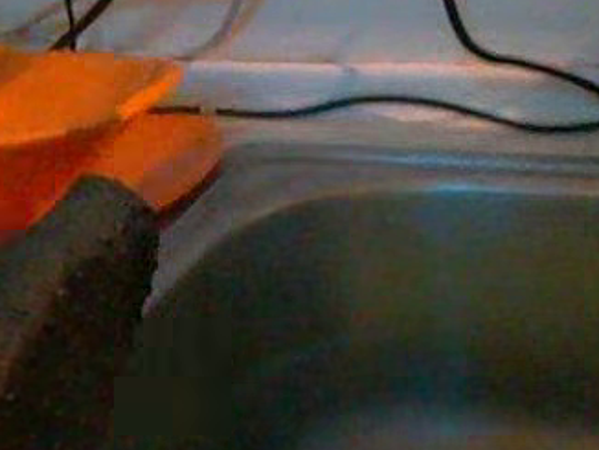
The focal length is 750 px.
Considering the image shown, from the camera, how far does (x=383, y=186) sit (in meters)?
0.389

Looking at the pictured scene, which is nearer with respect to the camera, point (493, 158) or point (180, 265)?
point (180, 265)

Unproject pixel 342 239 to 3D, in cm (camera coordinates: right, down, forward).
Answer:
(2.2, 0.7, 38.9)

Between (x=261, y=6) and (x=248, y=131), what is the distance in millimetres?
81

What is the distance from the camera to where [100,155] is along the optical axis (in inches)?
12.97

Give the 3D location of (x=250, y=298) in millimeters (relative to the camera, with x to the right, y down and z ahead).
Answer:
(-23, 34, 358)

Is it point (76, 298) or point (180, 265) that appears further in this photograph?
point (180, 265)

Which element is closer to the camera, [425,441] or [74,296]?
[74,296]

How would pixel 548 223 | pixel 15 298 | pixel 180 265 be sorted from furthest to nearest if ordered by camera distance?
pixel 548 223, pixel 180 265, pixel 15 298

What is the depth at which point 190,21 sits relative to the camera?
0.482 m

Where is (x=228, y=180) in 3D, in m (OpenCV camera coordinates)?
(-0.038, -0.025, 0.401)

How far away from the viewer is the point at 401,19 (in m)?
0.448

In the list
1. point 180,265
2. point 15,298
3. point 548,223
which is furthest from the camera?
point 548,223

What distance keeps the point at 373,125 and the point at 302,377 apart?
16.3 cm

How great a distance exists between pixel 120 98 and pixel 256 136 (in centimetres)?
9.9

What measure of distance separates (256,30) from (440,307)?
21.5 centimetres

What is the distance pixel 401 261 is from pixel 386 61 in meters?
0.143

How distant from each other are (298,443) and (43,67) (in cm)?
25.3

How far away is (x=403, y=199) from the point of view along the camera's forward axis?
0.387 m

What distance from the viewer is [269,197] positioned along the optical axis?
0.384 meters

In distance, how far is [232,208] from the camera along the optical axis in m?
0.372

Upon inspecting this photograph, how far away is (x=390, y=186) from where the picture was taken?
1.275 feet

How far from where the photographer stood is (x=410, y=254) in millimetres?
395
